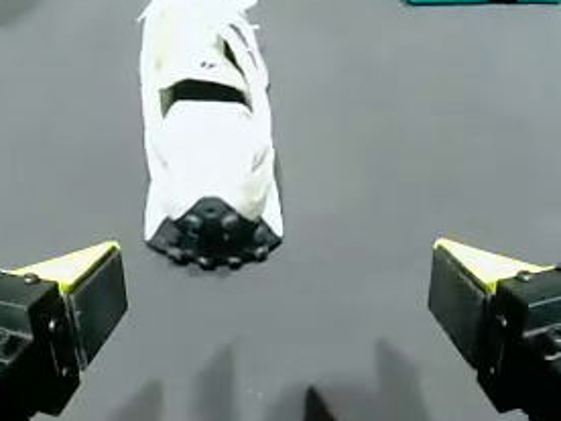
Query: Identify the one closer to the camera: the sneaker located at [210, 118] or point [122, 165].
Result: the sneaker located at [210, 118]
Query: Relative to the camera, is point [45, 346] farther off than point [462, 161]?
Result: no
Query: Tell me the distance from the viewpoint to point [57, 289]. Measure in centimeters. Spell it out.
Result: nine centimetres
